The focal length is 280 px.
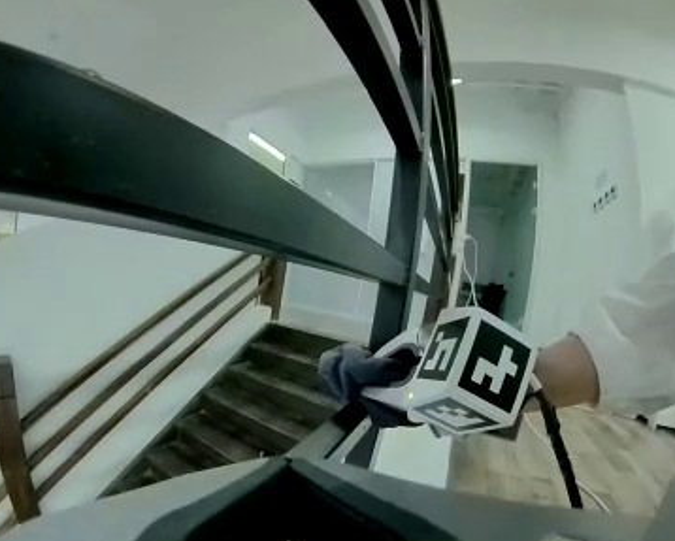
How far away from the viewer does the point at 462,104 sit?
3547 millimetres

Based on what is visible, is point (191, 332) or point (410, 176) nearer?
point (410, 176)

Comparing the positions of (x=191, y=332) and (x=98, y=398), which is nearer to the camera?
(x=98, y=398)

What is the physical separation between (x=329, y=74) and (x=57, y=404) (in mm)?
2961

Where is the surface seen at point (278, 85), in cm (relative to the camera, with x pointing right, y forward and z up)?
(-49.1, 247.5, 175.7)

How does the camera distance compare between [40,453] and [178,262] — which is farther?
[178,262]

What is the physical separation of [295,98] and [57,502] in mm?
3497

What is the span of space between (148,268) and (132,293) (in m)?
0.166

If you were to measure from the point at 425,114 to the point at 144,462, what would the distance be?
1.956 metres

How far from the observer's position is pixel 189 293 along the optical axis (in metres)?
1.610

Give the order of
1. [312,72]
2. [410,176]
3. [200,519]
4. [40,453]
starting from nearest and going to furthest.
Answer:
[200,519], [410,176], [40,453], [312,72]

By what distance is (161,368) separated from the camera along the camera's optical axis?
1410 millimetres

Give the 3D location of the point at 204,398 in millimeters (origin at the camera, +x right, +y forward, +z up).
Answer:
(-858, 1597, -833)

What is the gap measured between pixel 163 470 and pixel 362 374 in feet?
5.333

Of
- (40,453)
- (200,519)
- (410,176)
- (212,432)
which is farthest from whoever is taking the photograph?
(212,432)

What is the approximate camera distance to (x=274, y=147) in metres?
4.019

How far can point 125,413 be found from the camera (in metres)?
1.164

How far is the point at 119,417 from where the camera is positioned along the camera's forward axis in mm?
1131

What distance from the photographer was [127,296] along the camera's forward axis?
1259mm

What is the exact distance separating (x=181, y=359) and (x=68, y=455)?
2.850 ft

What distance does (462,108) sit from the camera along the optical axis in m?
3.560

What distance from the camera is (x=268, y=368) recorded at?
1.918 m

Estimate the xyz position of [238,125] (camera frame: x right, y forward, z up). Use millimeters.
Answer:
(-1102, 3135, 1759)
